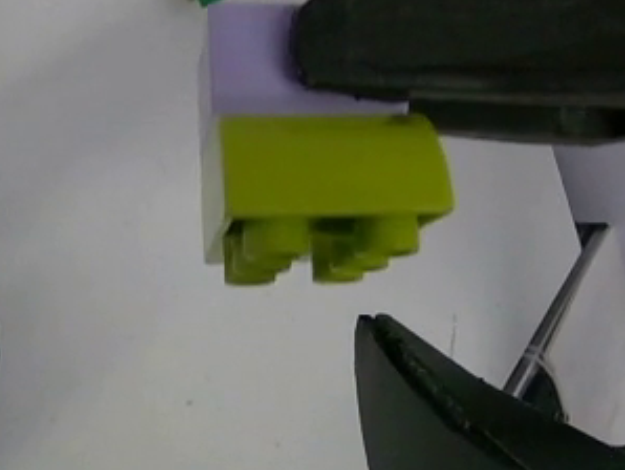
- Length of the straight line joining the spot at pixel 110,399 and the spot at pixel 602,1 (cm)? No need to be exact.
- They're about 27 cm apart.
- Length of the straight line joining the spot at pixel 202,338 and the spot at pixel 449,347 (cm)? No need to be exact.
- They're about 23 cm apart.
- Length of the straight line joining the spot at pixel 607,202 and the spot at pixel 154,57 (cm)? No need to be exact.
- They're about 53 cm apart.
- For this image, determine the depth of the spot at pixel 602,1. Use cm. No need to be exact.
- Depth: 13 cm.
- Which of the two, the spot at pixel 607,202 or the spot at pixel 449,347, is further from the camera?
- My answer is the spot at pixel 607,202.
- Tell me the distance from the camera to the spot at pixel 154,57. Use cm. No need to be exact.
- I'd say 37 cm.
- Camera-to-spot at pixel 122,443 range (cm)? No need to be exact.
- Approximately 35 cm.
